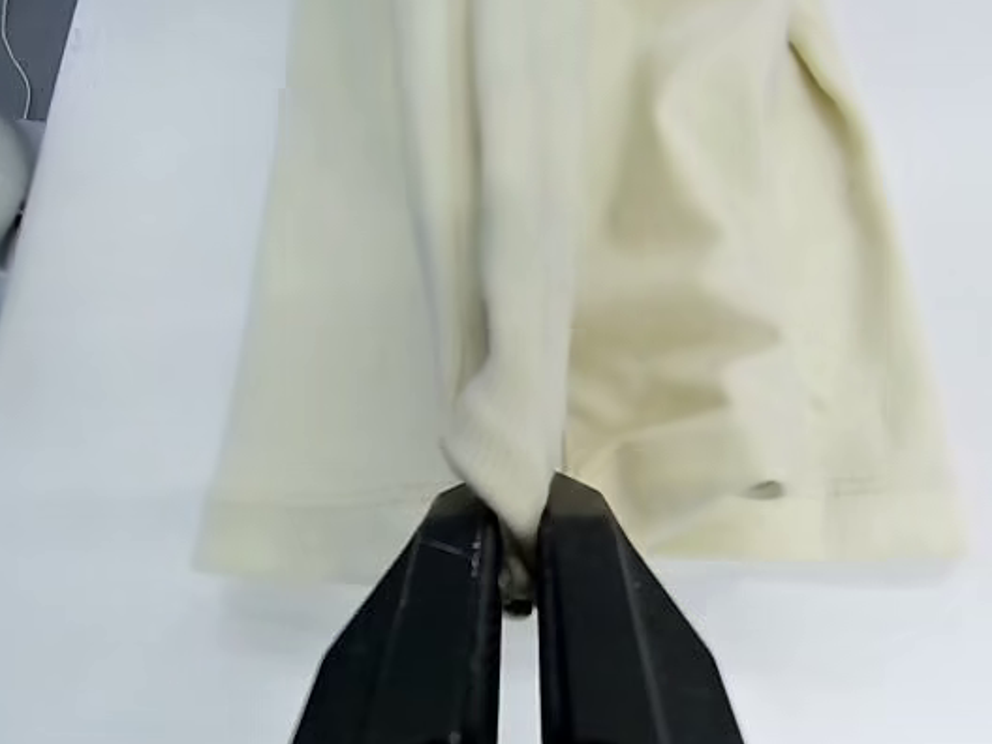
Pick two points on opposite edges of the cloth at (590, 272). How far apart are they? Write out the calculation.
Physical span ≈ 18.3 cm
Edges: (258, 272), (904, 272)
Apparent span = 904 - 258 = 646 px
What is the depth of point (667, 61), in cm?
14.7
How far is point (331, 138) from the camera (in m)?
0.184
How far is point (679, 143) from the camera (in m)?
0.139
